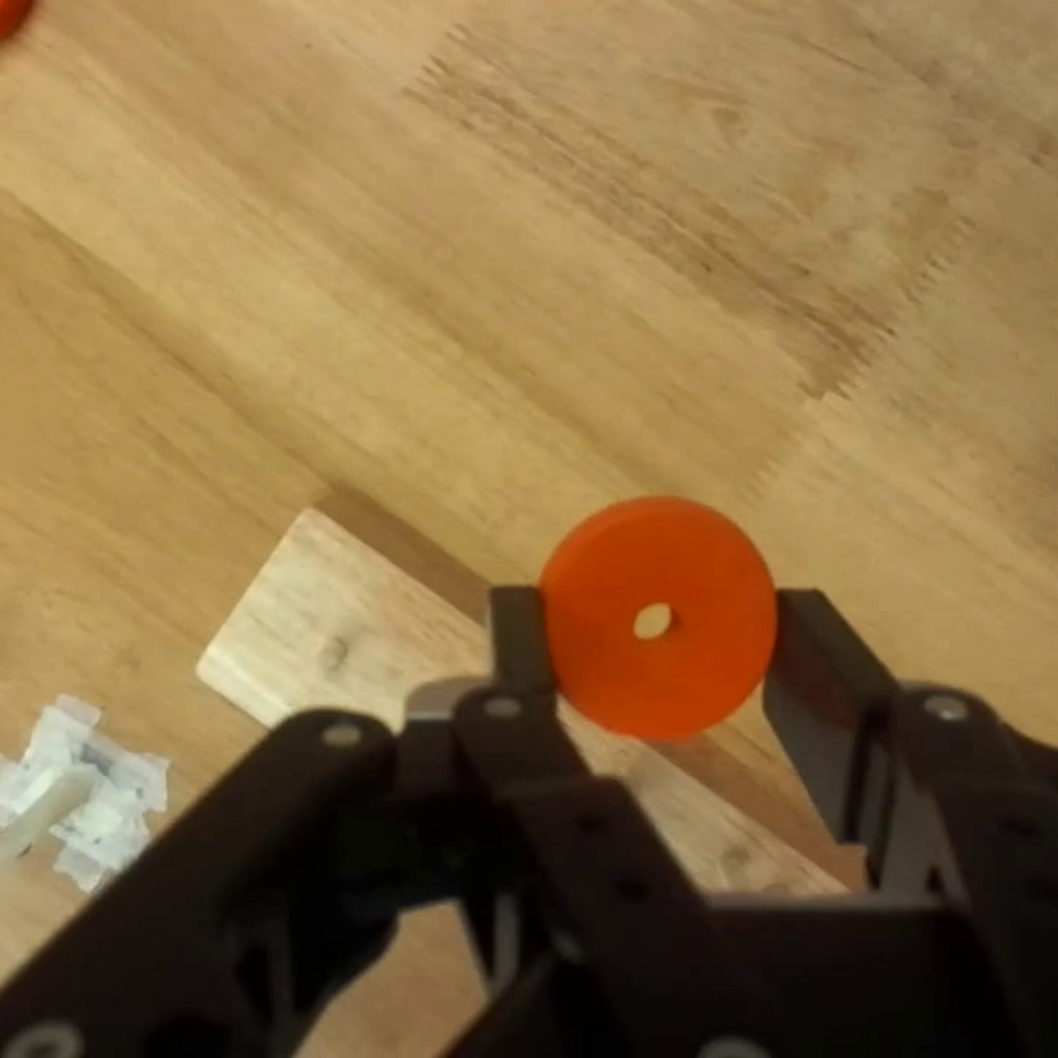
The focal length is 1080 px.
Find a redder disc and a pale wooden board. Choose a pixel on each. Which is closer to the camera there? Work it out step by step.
Redder disc: at (654, 553), depth ≈ 16.4 cm
Pale wooden board: at (341, 634), depth ≈ 27.3 cm
Compare the depths: 16.4 < 27.3
Closer to the camera: redder disc
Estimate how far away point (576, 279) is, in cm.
27.3
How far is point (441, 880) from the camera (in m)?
0.121
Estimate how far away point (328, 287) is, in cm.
27.6
